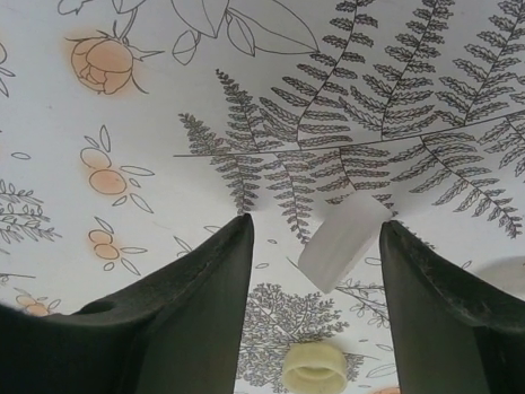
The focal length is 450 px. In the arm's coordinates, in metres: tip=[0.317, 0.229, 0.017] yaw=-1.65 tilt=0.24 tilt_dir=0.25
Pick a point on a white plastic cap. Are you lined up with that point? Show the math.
White plastic cap: at (341, 239)
Where the gripper would land: (317, 213)
Offset right in the picture ≈ 0.009 m
Offset up in the picture ≈ -0.004 m
Picture right, in the arm's axes = (cos(yaw), sin(yaw)) = (cos(-1.65), sin(-1.65)) = (-0.079, -0.997)
Picture up, in the arm's axes = (-sin(yaw), cos(yaw)) = (0.997, -0.079)
Move = offset right · picture right + offset up · picture up = 0.009 · (-0.079, -0.997) + (-0.004) · (0.997, -0.079) = (-0.005, -0.009) m
Goal = tip + move = (0.317, 0.229) + (-0.005, -0.009) = (0.312, 0.220) m
Length of the move = √((-0.005)² + (-0.009)²) = 0.010 m
Lined up (within 0.02 m)? 0.010 < 0.02, so yes
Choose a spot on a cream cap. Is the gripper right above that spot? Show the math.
Cream cap: at (314, 369)
Where the gripper would land: (317, 213)
Offset right in the picture ≈ -0.001 m
Offset up in the picture ≈ -0.097 m
Picture right, in the arm's axes = (cos(yaw), sin(yaw)) = (cos(-1.65), sin(-1.65)) = (-0.079, -0.997)
Picture up, in the arm's axes = (-sin(yaw), cos(yaw)) = (0.997, -0.079)
Move = offset right · picture right + offset up · picture up = -0.001 · (-0.079, -0.997) + (-0.097) · (0.997, -0.079) = (-0.097, 0.009) m
Goal = tip + move = (0.317, 0.229) + (-0.097, 0.009) = (0.220, 0.238) m
Length of the move = √((-0.097)² + 0.009²) = 0.097 m
Lined up (within 0.02 m)? 0.097 ≥ 0.02, so no
